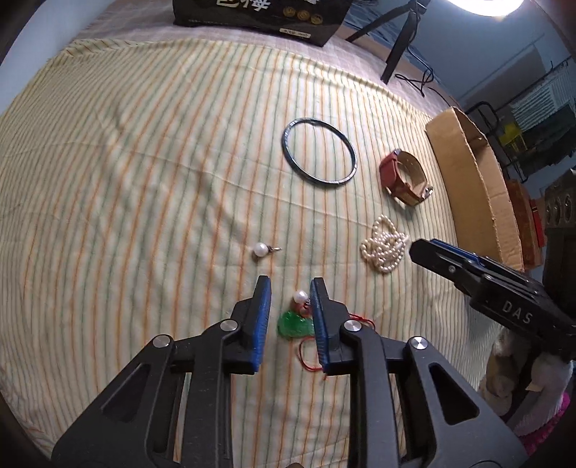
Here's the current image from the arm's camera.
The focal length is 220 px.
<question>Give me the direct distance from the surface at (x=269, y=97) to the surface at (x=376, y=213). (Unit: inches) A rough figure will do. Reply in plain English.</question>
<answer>That's roughly 6 inches.</answer>
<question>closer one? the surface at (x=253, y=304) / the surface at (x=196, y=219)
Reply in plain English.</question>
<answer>The closer one is the surface at (x=253, y=304).</answer>
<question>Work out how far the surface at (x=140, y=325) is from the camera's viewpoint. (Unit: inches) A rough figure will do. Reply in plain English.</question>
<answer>I'd estimate 4 inches.</answer>
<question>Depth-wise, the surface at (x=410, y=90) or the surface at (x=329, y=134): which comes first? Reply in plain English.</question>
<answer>The surface at (x=329, y=134) is closest.</answer>
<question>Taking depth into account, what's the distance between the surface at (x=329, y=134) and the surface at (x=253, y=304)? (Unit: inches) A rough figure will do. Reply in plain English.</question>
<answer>The distance is about 6 inches.</answer>
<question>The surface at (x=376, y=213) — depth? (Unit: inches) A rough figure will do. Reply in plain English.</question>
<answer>About 7 inches from the camera.</answer>
